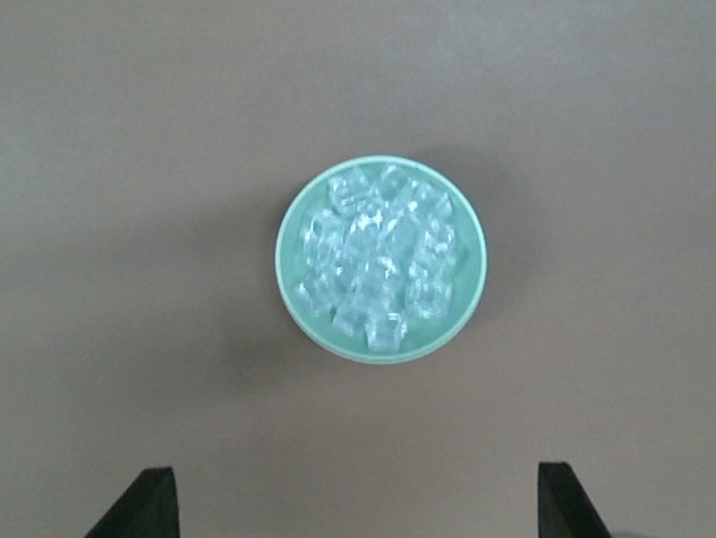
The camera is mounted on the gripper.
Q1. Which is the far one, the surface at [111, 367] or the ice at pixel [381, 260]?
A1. The surface at [111, 367].

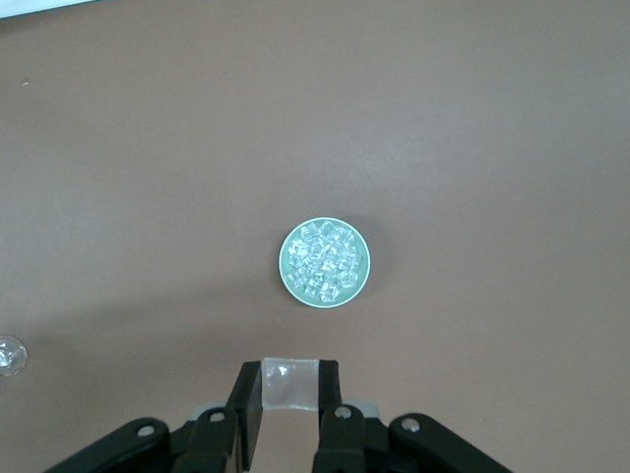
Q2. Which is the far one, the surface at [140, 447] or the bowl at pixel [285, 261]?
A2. The bowl at pixel [285, 261].

